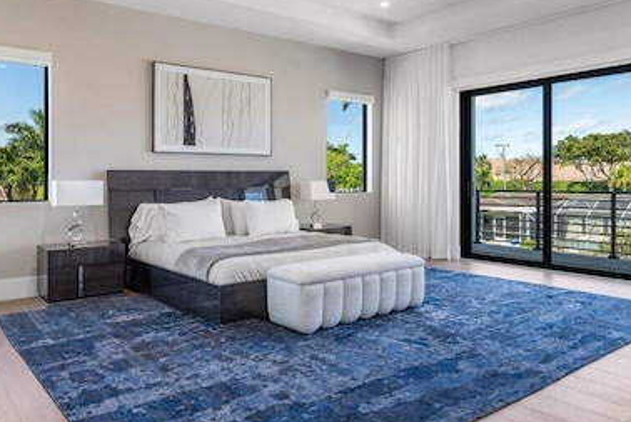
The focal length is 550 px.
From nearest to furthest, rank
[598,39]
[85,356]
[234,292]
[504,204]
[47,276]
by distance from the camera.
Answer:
1. [85,356]
2. [234,292]
3. [47,276]
4. [598,39]
5. [504,204]

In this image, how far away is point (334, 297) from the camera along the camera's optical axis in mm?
3826

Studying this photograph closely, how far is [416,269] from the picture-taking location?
4382 mm

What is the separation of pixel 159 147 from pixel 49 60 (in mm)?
1261

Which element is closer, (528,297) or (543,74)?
(528,297)

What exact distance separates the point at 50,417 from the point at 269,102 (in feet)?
15.1

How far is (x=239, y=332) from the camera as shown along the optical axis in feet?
12.3

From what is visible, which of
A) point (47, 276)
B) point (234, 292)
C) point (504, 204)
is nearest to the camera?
point (234, 292)

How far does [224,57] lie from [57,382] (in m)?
4.16

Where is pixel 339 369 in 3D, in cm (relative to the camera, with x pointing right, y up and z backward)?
(13, -87, -307)

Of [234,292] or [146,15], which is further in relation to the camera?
[146,15]

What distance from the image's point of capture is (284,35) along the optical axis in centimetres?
652

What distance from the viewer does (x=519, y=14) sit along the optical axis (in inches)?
225

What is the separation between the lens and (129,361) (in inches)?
127

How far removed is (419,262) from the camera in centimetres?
445

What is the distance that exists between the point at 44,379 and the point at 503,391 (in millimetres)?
2368

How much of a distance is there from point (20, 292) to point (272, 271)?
2498 mm

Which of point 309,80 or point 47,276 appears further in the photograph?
point 309,80

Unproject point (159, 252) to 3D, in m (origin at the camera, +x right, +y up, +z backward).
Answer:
(-1.34, -0.36, -4.80)

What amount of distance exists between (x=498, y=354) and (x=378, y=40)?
4.54 m

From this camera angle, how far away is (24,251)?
5003mm

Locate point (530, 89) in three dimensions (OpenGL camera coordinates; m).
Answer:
(2.53, 1.44, -6.46)

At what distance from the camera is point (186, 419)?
8.07ft
